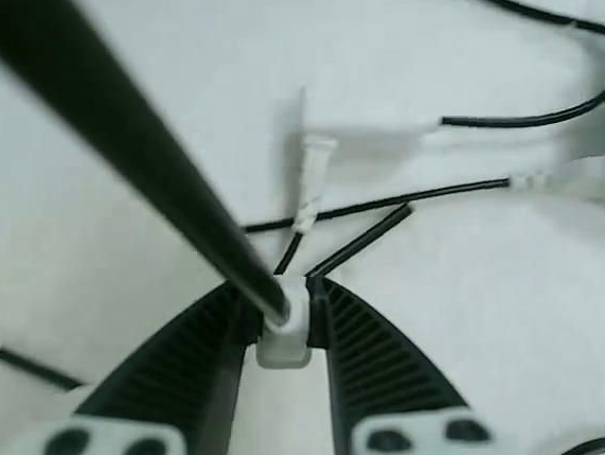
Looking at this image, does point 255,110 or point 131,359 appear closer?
point 131,359

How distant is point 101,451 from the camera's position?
0.231ft

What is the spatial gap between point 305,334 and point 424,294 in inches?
3.10

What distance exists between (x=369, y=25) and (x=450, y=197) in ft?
0.33

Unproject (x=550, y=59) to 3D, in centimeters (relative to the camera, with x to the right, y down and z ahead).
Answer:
(11.4, -7.7, 21.7)

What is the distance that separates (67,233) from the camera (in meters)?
0.21

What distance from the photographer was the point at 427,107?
0.22 meters

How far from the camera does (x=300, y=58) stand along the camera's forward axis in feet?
0.77

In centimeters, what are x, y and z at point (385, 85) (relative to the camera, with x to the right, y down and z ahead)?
(3.9, -6.7, 22.3)

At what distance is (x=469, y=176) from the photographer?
0.661ft

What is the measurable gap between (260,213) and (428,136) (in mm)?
82

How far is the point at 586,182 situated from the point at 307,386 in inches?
5.06

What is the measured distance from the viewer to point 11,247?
21.4 cm

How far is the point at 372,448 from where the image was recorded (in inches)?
2.88

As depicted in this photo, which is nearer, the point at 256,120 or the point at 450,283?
the point at 450,283

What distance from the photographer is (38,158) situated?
0.23 meters

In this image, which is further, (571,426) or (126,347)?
(126,347)

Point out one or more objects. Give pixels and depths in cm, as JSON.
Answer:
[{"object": "white block", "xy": [368, 138], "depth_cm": 19.5}, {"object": "small white plug", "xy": [283, 334], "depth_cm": 12.1}]
